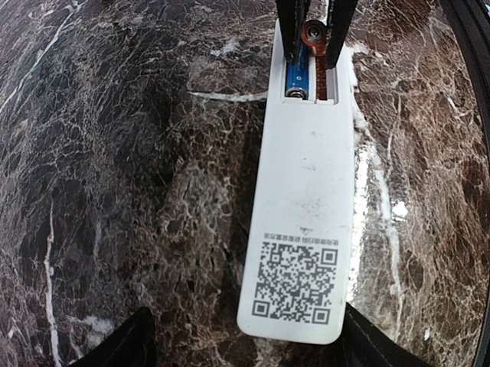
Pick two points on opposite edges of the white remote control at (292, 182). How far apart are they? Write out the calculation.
Physical size ≈ 3.5 cm
Opposite edges: (257, 178), (353, 190)
Size in pixels = √((353 - 257)² + (190 - 178)²) = 97 px
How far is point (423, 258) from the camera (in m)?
0.10
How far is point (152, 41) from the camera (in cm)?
14.6
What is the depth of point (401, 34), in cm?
13.8
